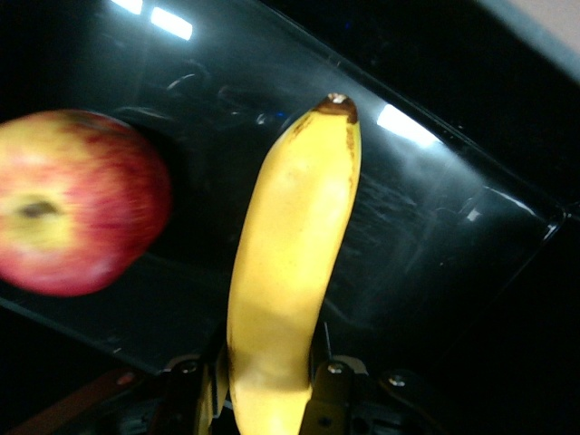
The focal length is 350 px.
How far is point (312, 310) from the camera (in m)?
0.127
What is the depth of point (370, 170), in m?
0.183
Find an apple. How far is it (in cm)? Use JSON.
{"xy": [85, 186], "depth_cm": 12.0}
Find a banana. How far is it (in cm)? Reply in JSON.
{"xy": [304, 189], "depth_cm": 11.3}
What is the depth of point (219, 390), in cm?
13.0
